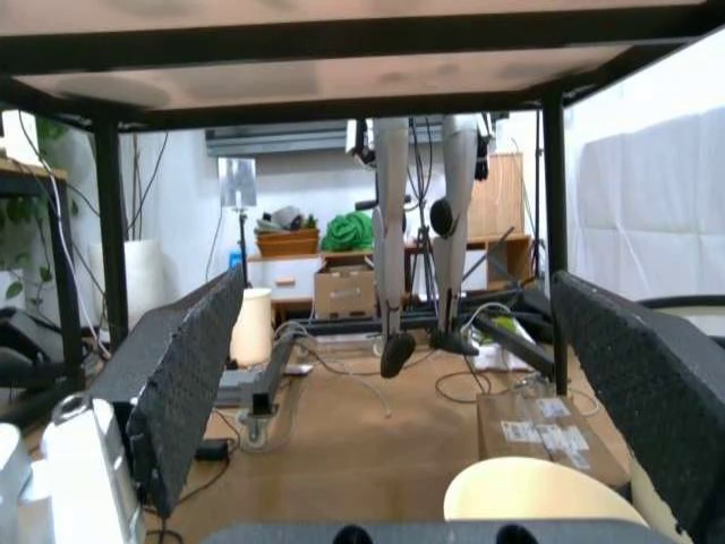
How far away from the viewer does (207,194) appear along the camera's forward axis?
2.534 metres

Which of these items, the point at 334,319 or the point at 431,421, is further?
the point at 334,319

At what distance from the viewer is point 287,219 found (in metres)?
2.261

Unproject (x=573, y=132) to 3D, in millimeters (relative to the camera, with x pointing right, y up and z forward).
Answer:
(1086, 555, 1833)

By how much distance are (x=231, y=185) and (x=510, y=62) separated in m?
1.627

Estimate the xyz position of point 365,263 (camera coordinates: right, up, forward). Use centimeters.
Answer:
(4.0, 6.8, 224.9)

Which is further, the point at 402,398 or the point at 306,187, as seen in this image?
the point at 306,187

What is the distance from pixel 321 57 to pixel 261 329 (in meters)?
1.395

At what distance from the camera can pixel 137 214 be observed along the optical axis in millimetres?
2402

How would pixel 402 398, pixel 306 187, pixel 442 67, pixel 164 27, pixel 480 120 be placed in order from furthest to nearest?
1. pixel 306 187
2. pixel 402 398
3. pixel 480 120
4. pixel 442 67
5. pixel 164 27

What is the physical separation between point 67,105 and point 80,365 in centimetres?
113.2

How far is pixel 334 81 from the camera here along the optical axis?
80.0 cm

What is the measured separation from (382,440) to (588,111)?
150.6cm

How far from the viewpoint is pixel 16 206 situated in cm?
217.1

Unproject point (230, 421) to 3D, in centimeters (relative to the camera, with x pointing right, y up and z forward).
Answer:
(-46.6, -38.8, 133.1)

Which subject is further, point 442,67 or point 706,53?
point 706,53

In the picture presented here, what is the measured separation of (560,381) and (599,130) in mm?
1108

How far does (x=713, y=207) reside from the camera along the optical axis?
3.804ft

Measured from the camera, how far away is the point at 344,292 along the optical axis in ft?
6.803

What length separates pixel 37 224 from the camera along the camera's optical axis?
2.251m

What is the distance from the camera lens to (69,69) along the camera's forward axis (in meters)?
0.567

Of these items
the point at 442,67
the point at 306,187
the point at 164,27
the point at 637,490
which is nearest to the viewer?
the point at 637,490

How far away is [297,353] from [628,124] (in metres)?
1.683
